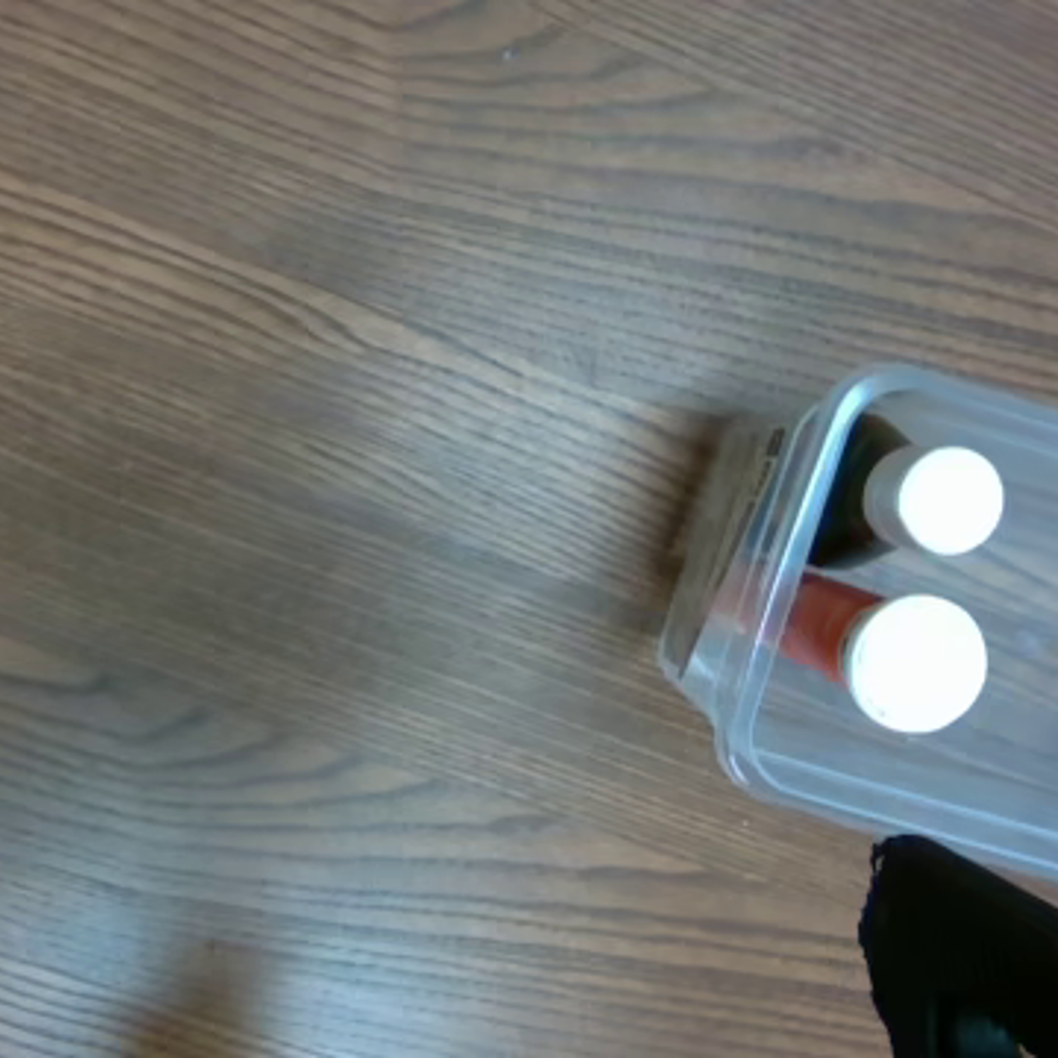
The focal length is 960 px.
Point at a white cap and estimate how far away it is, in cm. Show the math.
Pixel: (915, 662)
Edge pixels: (852, 695), (981, 631)
Size in pixels = sqrt((981 - 852)^2 + (695 - 631)^2) = 144 px
Actual size ≈ 3.6 cm
Distance = focal length * actual size / size in pixels = 960 * 3.6 / 144 = 24.0 cm
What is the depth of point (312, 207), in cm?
34.8
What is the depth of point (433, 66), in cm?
34.6
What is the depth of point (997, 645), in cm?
38.5
